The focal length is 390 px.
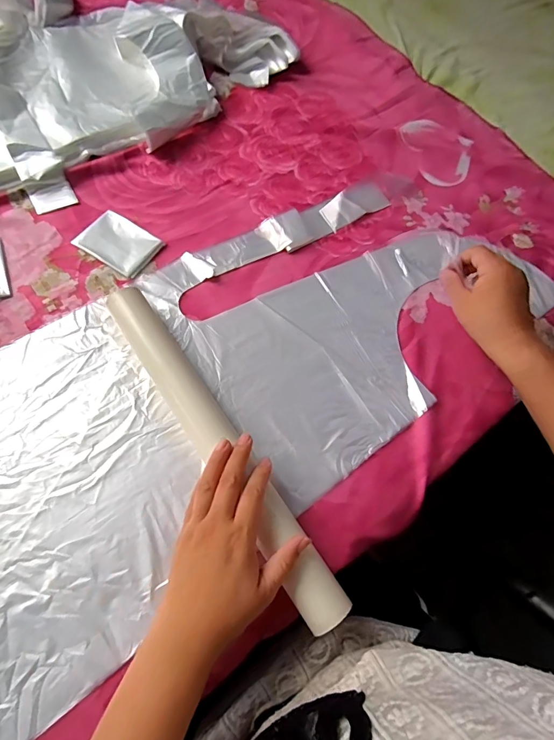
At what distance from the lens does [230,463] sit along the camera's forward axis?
32.7cm

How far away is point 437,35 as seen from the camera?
26.37 inches

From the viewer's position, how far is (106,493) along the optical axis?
35.8cm

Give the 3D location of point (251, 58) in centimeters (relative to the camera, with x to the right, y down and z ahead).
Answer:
(-3.9, -47.9, 59.9)

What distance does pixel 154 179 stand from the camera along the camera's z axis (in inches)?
19.94

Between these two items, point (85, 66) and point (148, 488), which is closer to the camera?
point (148, 488)

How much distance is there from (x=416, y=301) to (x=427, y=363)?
0.278 feet

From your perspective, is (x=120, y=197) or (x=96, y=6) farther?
(x=96, y=6)

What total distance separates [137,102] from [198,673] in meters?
0.639

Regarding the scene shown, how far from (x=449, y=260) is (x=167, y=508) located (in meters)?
0.386

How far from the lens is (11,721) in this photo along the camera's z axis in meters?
0.290

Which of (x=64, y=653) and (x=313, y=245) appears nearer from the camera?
(x=64, y=653)

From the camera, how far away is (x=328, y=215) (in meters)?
0.507

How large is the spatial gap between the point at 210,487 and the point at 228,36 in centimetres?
65.2

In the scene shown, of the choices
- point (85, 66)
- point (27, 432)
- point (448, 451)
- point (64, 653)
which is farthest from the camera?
point (85, 66)

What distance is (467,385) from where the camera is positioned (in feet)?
1.420

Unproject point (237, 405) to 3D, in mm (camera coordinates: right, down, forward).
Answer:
(-41, 36, 402)

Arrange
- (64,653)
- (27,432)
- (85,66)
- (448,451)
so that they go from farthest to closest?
(85,66)
(448,451)
(27,432)
(64,653)

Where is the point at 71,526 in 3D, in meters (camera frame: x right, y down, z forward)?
(-0.182, 0.138, 0.345)

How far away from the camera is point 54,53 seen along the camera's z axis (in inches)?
21.47

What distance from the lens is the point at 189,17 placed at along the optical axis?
552 mm

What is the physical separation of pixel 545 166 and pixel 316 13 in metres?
0.453

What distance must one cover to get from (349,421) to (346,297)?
15.2 centimetres
